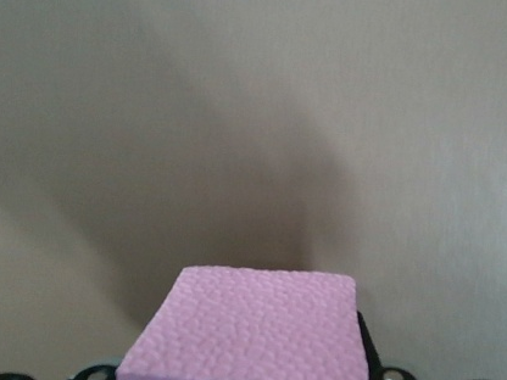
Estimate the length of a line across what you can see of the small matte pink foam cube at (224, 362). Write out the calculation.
Real size ≈ 5.8 cm
Endpoints: (122, 362), (366, 362)
Apparent size = 366 - 122 = 244 px
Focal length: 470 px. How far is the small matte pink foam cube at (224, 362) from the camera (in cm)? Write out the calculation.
Depth = focal length × real size / apparent size = 470 × 5.8 / 244 = 11.2 cm
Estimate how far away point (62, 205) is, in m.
0.19
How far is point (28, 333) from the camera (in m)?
0.20
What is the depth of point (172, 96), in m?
0.17
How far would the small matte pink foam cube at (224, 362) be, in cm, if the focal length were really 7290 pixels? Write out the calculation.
Depth = focal length × real size / apparent size = 7290 × 5.8 / 244 = 173.3 cm
